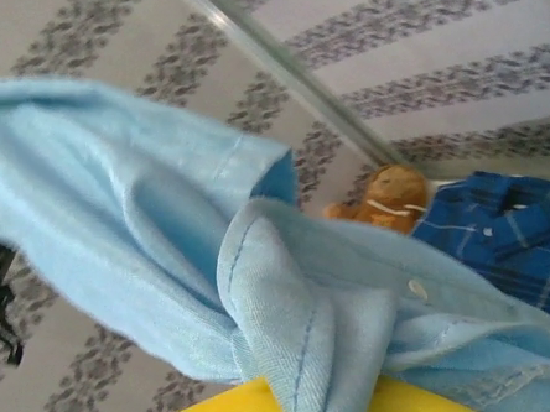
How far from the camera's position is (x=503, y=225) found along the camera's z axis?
1.940 ft

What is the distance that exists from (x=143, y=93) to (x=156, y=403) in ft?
1.513

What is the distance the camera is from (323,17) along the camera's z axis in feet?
2.186

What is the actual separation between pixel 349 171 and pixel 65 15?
0.519 meters

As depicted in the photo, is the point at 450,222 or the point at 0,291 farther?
the point at 450,222

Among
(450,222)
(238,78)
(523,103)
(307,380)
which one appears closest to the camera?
(307,380)

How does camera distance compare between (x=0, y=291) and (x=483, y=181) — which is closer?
(x=0, y=291)

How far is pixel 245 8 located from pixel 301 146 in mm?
243

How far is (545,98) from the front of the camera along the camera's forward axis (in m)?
0.575

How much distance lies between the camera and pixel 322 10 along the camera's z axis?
2.146 feet

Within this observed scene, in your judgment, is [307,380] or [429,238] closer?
[307,380]

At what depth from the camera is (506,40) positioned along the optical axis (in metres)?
0.528

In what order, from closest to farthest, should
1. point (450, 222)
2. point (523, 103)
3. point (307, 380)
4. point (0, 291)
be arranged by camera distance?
point (307, 380) < point (0, 291) < point (523, 103) < point (450, 222)

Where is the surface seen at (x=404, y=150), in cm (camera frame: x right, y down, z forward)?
(24.2, -10.4, 89.1)

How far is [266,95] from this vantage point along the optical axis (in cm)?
81.2

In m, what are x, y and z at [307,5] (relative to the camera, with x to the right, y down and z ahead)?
(0.046, -0.276, 0.664)

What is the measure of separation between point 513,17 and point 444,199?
299 millimetres

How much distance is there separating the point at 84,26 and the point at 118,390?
1.675 feet

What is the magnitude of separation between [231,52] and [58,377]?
534 millimetres

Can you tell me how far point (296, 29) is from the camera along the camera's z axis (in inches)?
28.58

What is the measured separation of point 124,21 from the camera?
0.696m

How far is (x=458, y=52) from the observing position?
1.929 feet

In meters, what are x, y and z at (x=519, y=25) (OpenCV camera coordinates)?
(0.263, -0.195, 0.500)
